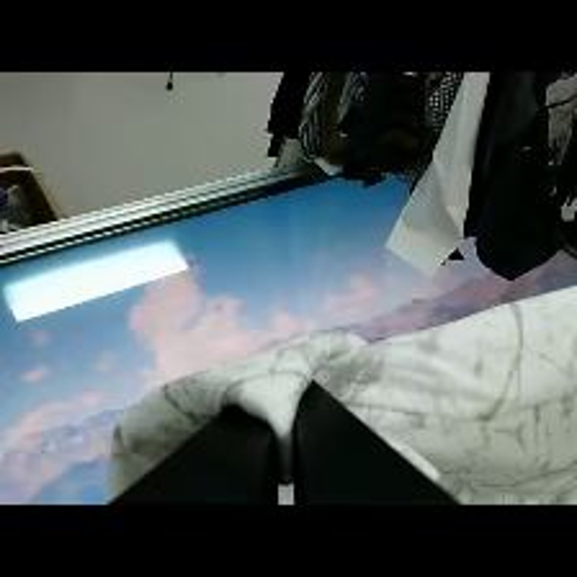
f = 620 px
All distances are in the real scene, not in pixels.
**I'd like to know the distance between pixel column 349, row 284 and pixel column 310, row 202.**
26.6 centimeters

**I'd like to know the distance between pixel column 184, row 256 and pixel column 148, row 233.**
10.0 centimeters

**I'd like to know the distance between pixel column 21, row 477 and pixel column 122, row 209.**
60.4 centimeters

